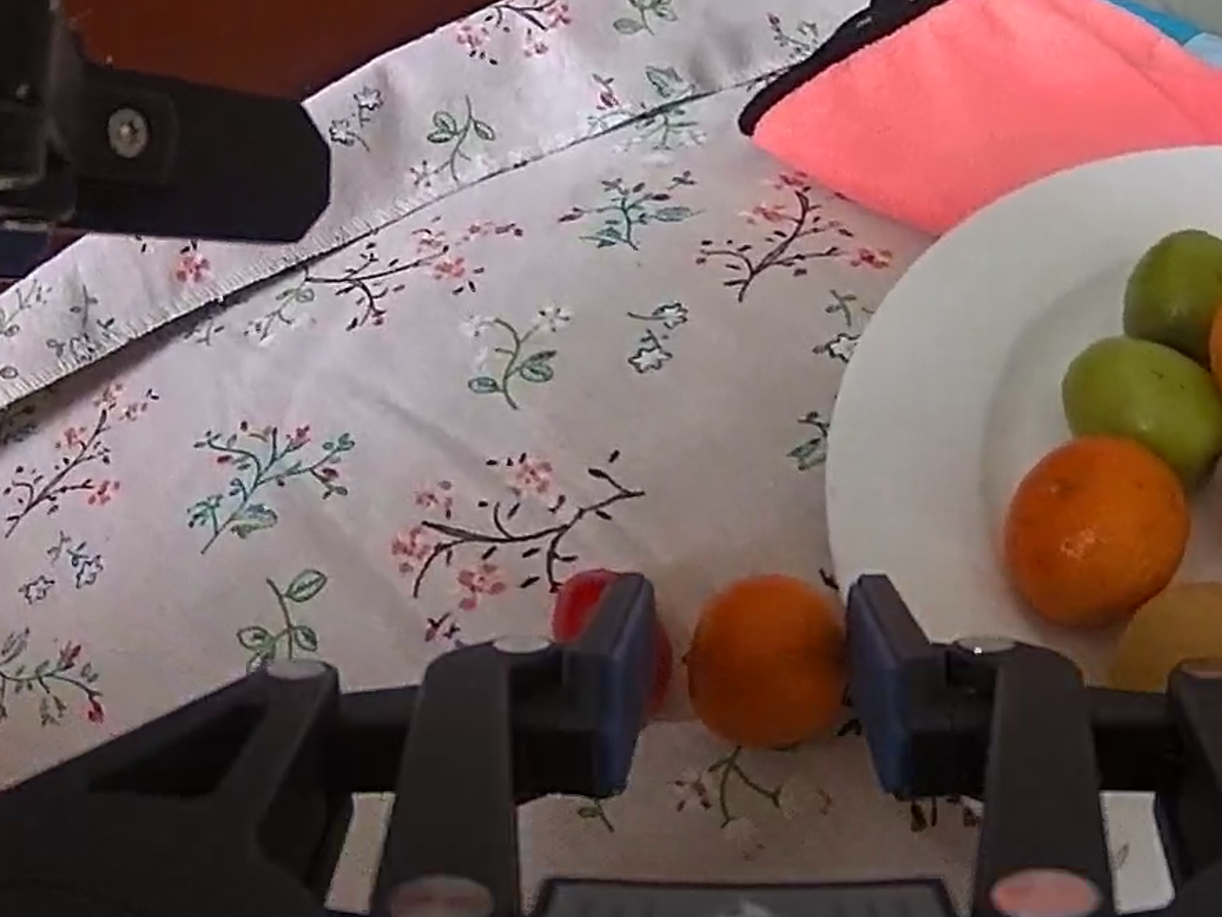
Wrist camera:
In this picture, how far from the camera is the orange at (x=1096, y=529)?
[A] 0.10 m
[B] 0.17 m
[B] 0.17 m
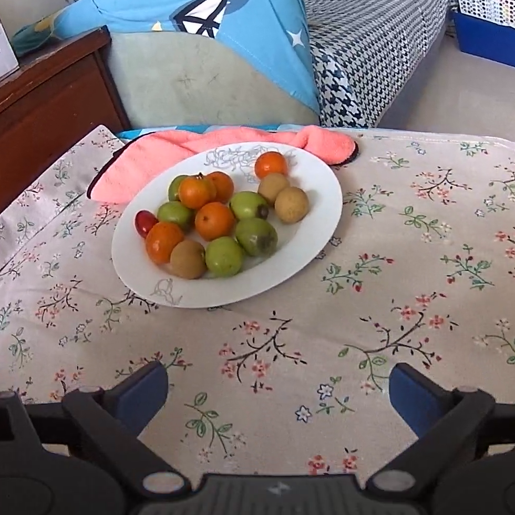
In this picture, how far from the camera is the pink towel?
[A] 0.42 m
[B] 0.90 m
[A] 0.42 m
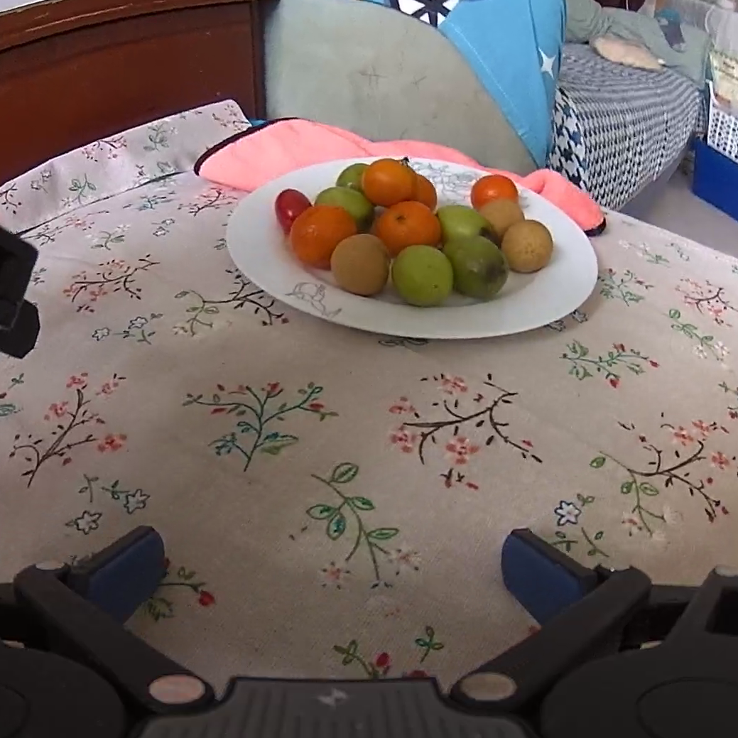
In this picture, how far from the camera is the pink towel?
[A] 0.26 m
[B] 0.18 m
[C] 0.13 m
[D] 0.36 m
[D] 0.36 m
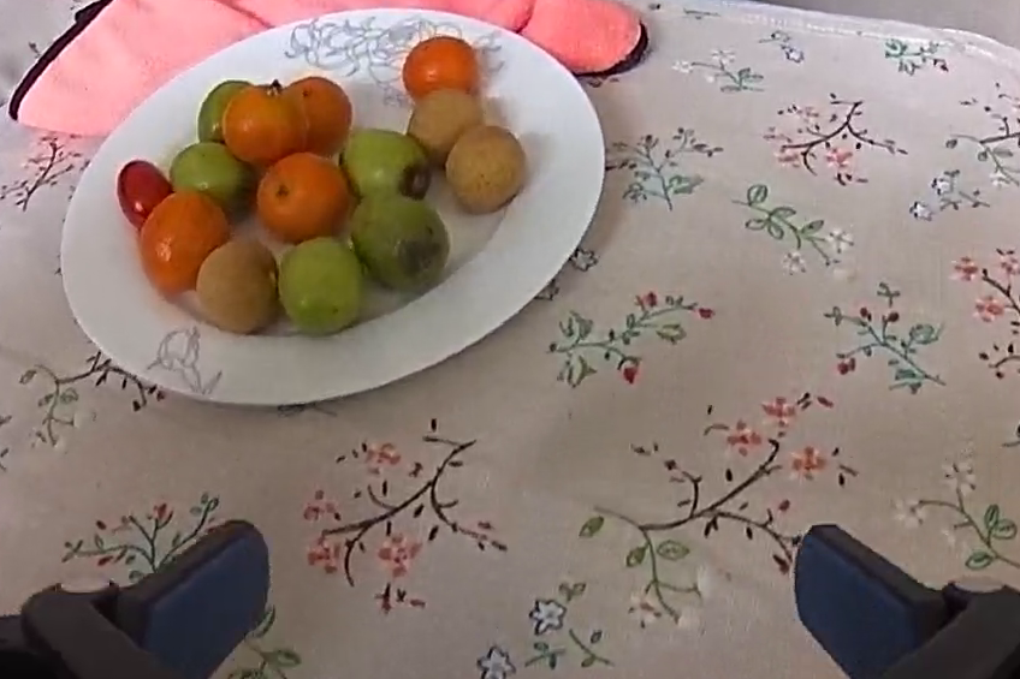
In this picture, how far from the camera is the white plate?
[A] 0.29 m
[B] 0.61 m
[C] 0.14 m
[A] 0.29 m
